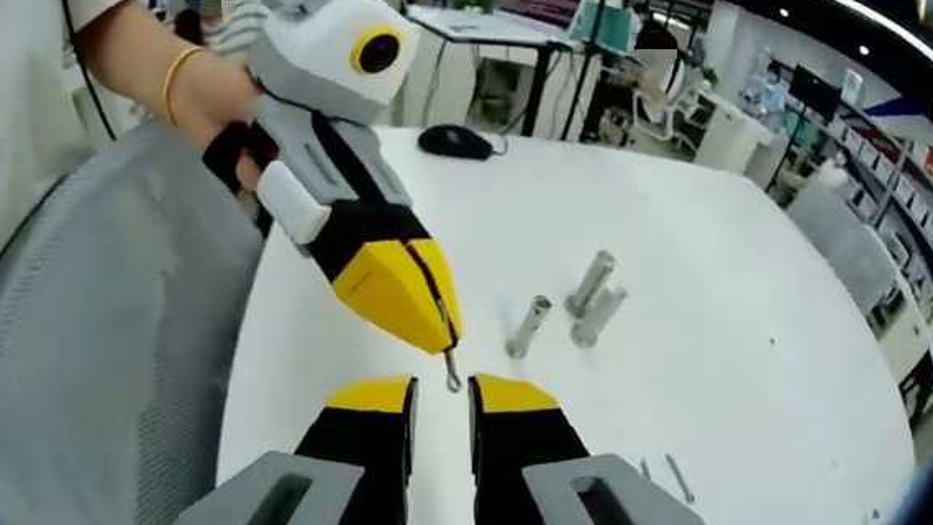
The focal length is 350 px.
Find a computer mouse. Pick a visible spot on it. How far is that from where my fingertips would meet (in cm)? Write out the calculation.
Where the fingertips would meet: pixel (442, 382), depth ~ 12.5 cm
Computer mouse: pixel (453, 141), depth ~ 49.3 cm
Forward = object depth - fingertip depth = 49.3 - 12.5 = 36.8 cm
Right of the fingertips ~ 2.7 cm
Down from the fingertips ~ -18.0 cm
Straight-line distance = sqrt(forward**2 + right**2 + down**2) = sqrt(36.8**2 + 2.7**2 + (-18.0)**2) = 41.1 cm
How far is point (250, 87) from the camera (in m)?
0.15
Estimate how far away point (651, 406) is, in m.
0.22
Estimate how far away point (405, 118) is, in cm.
232.1
